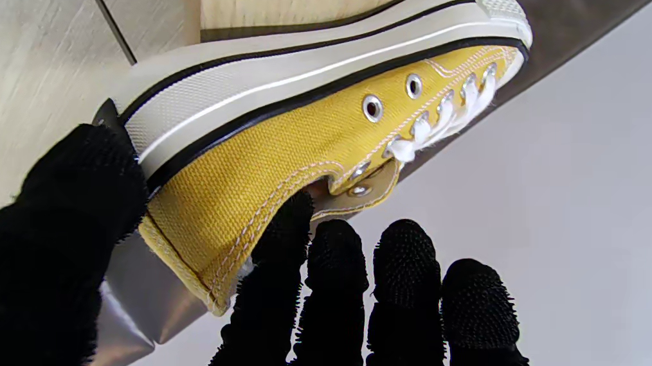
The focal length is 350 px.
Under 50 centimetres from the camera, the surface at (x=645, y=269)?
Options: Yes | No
Yes

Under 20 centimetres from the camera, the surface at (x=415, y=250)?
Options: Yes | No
Yes

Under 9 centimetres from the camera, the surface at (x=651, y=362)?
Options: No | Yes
No

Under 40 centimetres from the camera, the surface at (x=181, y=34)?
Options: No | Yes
Yes

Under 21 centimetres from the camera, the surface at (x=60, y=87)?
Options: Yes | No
No

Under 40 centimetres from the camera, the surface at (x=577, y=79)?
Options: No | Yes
Yes

